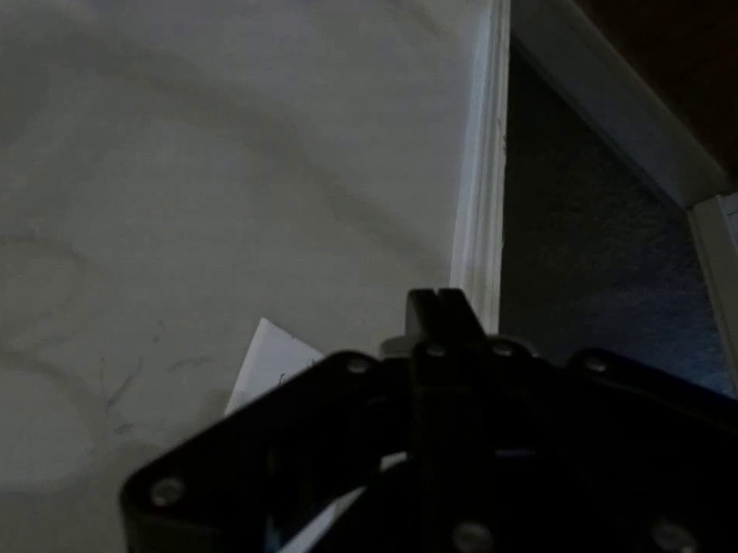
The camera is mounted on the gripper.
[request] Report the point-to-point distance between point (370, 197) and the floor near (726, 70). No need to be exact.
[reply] ~1.3 m
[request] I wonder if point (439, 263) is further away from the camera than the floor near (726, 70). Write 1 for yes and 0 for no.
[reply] 0
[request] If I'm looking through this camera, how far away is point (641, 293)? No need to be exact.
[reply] ~2.1 m
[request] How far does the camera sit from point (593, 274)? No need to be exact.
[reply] ~2.1 m
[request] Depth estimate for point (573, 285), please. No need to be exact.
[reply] ~2.1 m
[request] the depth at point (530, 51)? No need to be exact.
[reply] ~1.4 m
